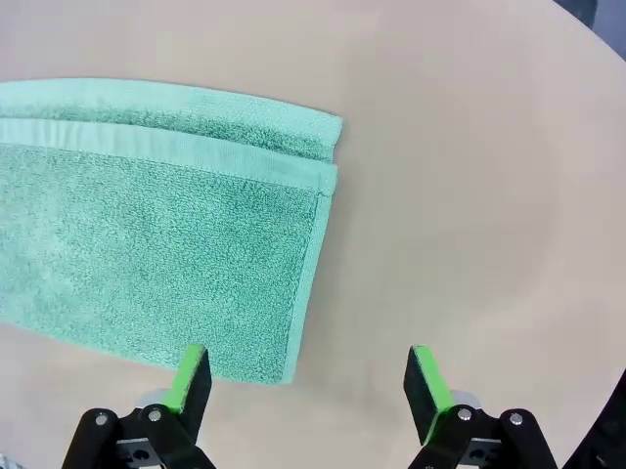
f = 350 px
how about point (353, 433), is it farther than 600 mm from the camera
No

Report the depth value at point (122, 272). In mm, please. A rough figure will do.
210 mm

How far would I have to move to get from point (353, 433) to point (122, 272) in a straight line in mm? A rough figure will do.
220 mm

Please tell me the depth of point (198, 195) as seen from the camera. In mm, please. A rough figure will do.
202 mm

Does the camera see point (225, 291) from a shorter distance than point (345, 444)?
Yes

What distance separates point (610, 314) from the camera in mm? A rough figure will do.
268 mm

